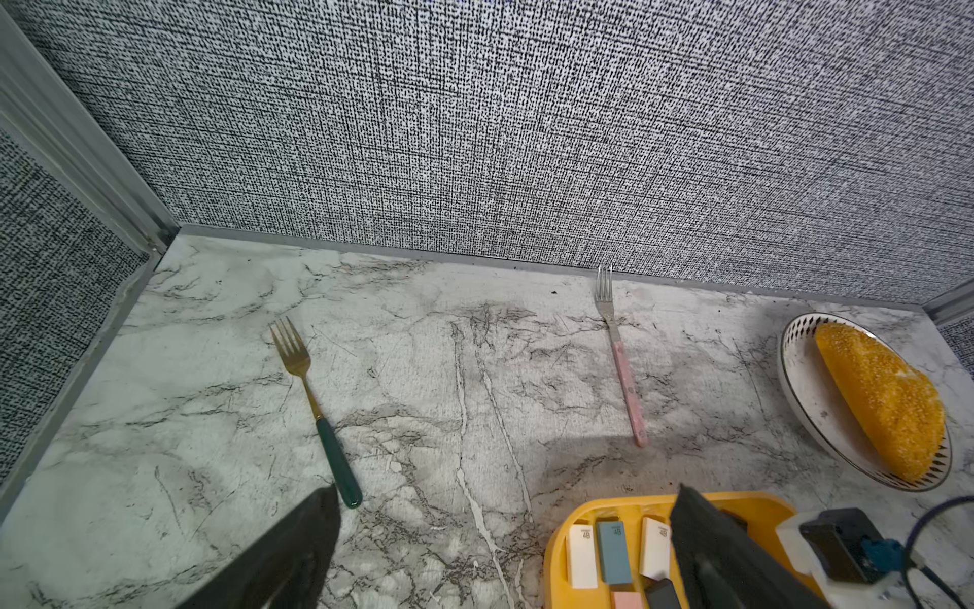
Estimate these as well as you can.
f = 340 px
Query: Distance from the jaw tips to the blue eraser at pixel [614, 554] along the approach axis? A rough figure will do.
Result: 11 cm
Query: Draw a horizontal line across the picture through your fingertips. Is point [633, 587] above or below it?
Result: below
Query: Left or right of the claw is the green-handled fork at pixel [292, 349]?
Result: left
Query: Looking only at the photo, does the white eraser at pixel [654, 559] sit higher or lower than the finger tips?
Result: lower
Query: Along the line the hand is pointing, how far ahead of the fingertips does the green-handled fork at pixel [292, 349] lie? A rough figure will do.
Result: 23 cm
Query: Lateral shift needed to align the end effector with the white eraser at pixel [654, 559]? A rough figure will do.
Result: 4 cm to the right
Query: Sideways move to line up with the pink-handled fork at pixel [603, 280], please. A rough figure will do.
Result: 14 cm to the right
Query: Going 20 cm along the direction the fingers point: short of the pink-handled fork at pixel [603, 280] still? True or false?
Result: true
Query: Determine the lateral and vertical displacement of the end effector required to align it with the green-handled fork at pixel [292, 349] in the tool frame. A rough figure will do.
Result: 21 cm to the left, 10 cm down
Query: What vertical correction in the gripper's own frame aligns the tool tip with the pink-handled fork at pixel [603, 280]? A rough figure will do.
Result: 9 cm down
